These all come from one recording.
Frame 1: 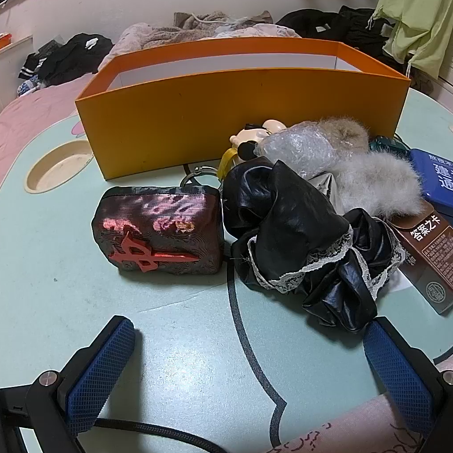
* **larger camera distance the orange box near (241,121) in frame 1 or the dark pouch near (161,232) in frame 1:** the orange box
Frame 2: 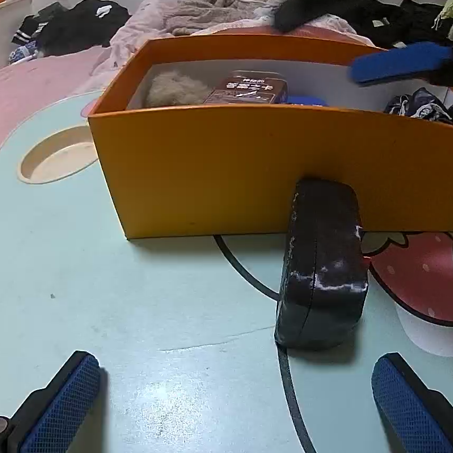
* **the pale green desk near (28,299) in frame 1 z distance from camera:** 11.9 centimeters
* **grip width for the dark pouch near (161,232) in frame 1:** 3.8 centimeters
